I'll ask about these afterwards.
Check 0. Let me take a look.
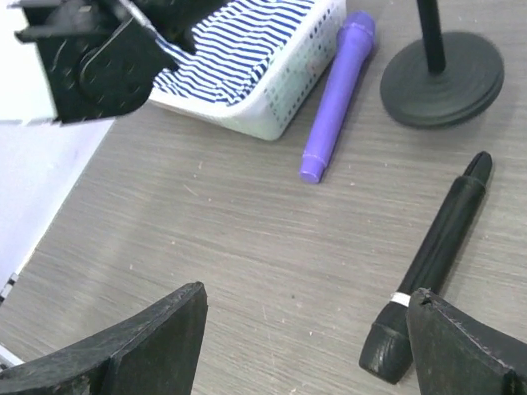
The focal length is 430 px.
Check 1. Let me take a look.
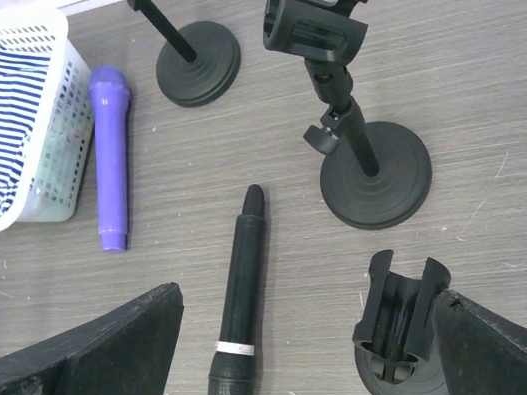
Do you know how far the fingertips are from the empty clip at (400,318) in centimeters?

The straight-line distance between the gripper tips and the empty clip at (400,318) is 8.0 cm.

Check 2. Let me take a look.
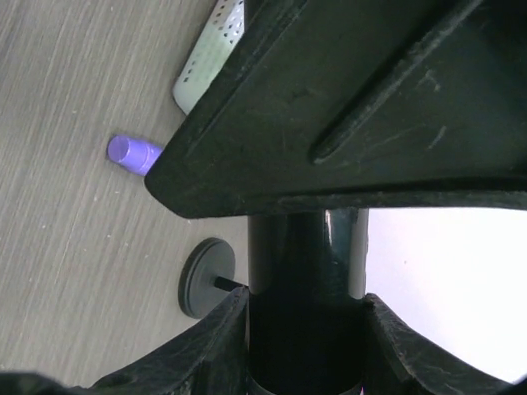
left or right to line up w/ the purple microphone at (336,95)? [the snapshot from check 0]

Relative to the gripper, the purple microphone at (336,95) is on the right.

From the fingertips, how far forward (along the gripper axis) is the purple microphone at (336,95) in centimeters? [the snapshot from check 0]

The fingertips would draw level with the purple microphone at (336,95) after a forward move of 38.3 cm.

